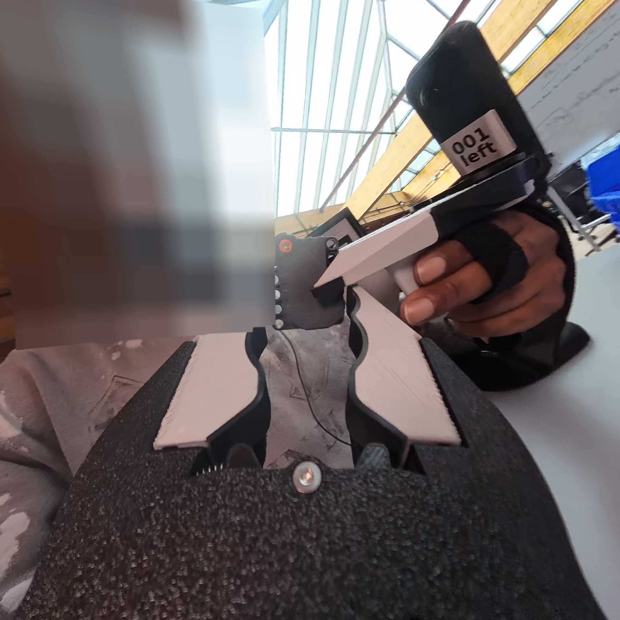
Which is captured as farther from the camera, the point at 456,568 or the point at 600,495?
the point at 600,495

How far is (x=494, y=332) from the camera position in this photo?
170 mm

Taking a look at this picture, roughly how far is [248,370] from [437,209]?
11.0 cm

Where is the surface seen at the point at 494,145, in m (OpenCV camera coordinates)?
(0.121, -0.108, 0.170)

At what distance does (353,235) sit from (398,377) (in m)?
0.79

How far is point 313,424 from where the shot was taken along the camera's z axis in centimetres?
28.1

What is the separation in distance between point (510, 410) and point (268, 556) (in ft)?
0.92

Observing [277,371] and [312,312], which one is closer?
[312,312]

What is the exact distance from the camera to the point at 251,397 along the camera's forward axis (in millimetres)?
72

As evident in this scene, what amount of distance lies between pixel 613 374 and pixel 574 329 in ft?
0.28

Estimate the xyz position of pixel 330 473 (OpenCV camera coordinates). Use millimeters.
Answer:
(4, 33, 53)

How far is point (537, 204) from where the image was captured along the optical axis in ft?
0.51

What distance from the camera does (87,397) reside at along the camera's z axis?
0.766 ft

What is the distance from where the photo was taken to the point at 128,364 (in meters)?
0.26

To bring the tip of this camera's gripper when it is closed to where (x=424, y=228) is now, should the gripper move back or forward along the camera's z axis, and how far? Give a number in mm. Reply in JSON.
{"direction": "back", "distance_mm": 30}

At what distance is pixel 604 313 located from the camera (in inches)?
11.61

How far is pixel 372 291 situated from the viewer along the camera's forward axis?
182 mm

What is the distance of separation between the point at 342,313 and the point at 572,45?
8.536 ft

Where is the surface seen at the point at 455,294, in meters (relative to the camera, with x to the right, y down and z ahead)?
(0.077, -0.008, 0.137)

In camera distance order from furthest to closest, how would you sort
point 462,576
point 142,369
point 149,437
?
point 142,369
point 149,437
point 462,576

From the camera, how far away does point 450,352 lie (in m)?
0.37

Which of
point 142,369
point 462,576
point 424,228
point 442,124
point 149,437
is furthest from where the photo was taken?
point 142,369

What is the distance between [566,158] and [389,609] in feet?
8.47

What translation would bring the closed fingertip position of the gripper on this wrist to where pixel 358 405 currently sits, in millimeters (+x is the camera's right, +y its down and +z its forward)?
(13, 40, -82)

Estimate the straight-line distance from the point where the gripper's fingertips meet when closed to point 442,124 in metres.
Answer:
0.15

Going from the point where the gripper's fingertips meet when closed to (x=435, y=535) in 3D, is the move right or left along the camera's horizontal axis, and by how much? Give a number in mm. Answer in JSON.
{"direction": "right", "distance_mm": 21}

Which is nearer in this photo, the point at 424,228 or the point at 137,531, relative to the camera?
the point at 137,531
